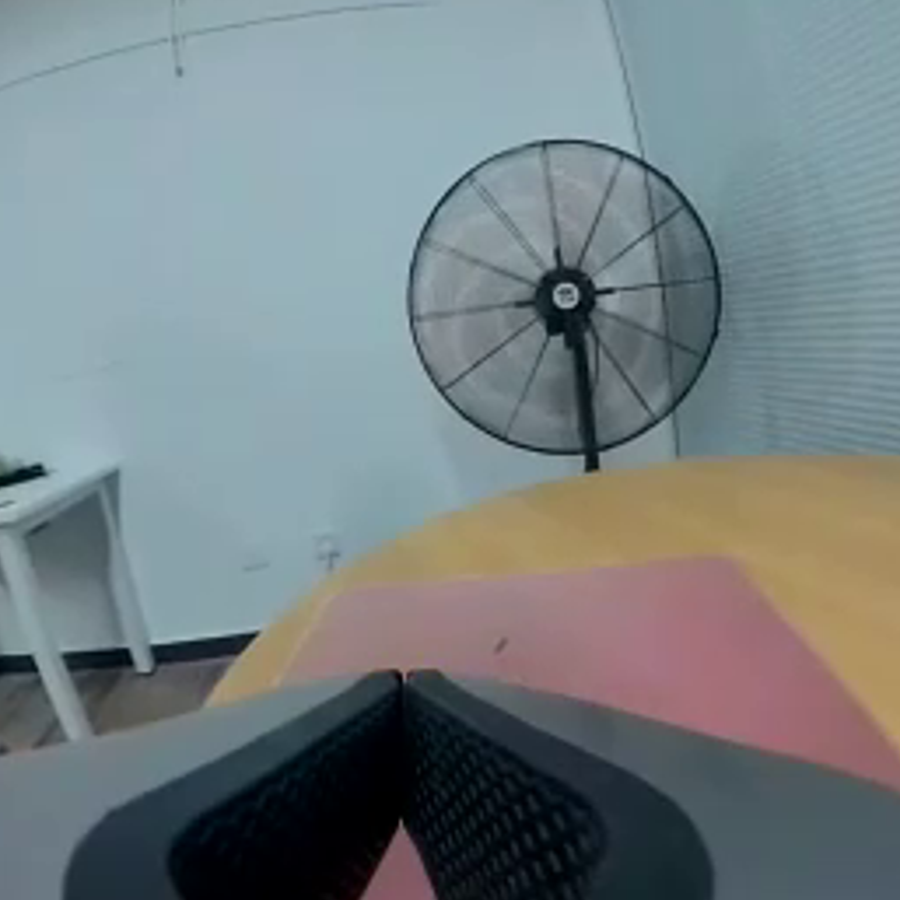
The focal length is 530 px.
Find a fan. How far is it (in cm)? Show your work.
Pixel: (569, 271)
Edges: (455, 406), (675, 185)
Span in pixels = √((675 − 455)² + (406 − 185)²) = 312 px
Physical span ≈ 74.6 cm
Distance from the camera = focal length × physical span / span in pixels = 530 × 74.6 / 312 = 126.7 cm
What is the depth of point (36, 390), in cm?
151.5
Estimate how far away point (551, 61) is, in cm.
151.8
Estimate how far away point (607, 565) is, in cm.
49.9
